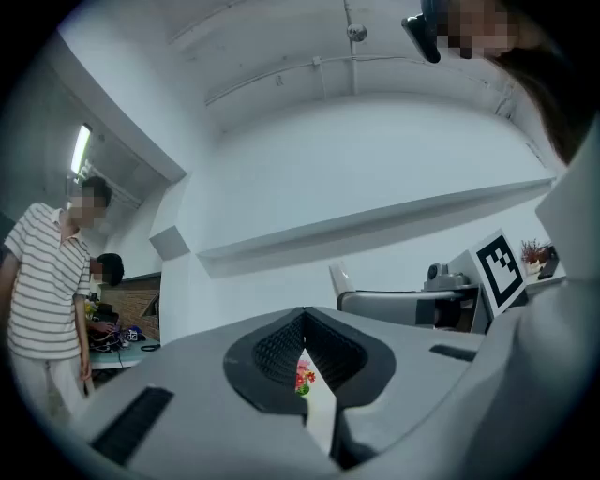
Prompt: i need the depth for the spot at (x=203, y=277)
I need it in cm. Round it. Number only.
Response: 85

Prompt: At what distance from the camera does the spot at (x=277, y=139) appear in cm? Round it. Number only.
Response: 106

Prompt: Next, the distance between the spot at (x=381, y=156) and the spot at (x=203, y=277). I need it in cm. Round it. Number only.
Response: 141

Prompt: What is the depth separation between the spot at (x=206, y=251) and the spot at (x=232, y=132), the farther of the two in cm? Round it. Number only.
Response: 59

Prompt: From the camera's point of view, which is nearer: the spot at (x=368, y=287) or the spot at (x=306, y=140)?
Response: spot at (x=368, y=287)

